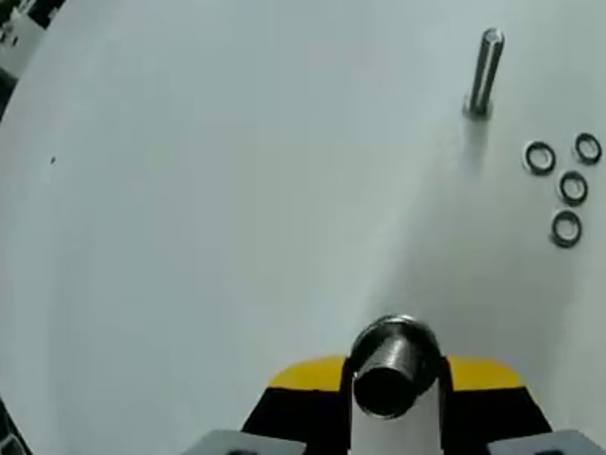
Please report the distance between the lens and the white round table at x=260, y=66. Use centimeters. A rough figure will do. approx. 21cm
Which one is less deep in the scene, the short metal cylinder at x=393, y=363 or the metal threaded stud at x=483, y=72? the short metal cylinder
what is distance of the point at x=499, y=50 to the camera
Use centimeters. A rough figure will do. approx. 10cm
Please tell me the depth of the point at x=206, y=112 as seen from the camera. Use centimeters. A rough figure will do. approx. 22cm
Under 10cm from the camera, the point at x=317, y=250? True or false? false
